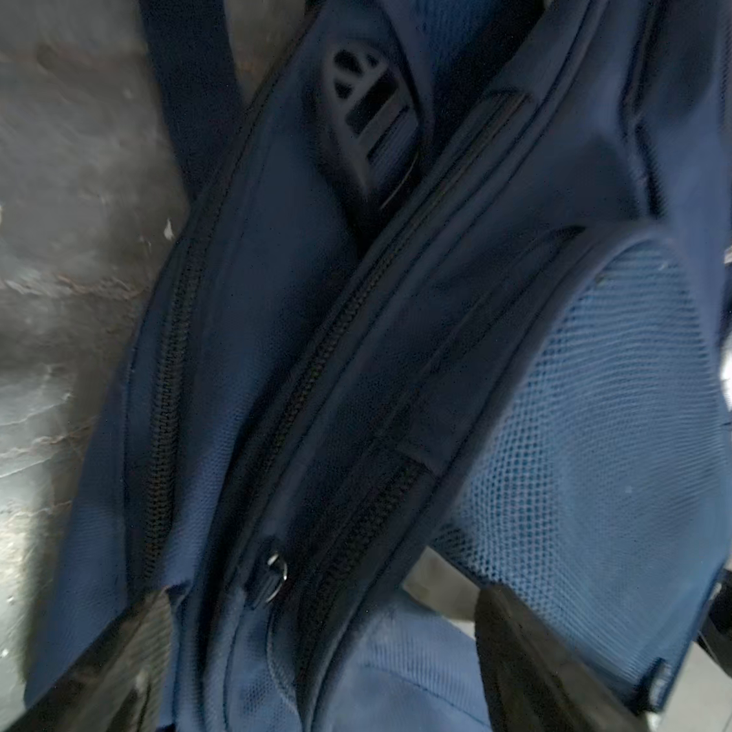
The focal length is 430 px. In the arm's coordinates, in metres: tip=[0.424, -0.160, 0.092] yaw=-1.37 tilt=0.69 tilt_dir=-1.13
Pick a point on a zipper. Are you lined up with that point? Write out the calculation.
Zipper: at (169, 403)
Spot straight below the gripper: (322, 620)
Error right in the picture ≈ -0.015 m
Error up in the picture ≈ 0.039 m
Picture right, in the arm's axes = (cos(yaw), sin(yaw)) = (cos(-1.37), sin(-1.37)) = (0.199, -0.980)
Picture up, in the arm's axes = (-sin(yaw), cos(yaw)) = (0.980, 0.199)
Move = error right × picture right + error up × picture up = -0.015 × (0.199, -0.980) + 0.039 × (0.980, 0.199) = (0.035, 0.022) m
Goal = tip + move = (0.424, -0.160) + (0.035, 0.022) = (0.459, -0.138) m
Distance to move = √(0.035² + 0.022²) = 0.041 m
Lined up (within 0.02 m)? 0.041 ≥ 0.02, so no
